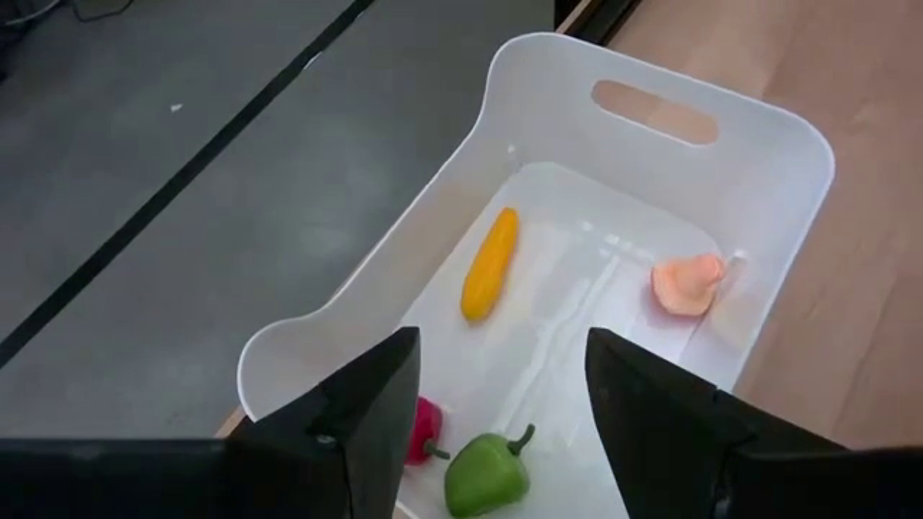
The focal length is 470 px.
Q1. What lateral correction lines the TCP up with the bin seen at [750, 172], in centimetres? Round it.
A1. right by 11

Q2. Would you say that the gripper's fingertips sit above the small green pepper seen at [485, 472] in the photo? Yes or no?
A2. yes

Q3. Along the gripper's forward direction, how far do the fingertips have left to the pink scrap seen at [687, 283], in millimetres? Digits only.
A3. 95

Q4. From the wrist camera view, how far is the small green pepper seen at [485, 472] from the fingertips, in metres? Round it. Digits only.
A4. 0.10

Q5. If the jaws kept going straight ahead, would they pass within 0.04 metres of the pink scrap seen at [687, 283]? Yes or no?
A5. no

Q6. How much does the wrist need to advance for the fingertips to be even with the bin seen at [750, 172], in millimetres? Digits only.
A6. 99

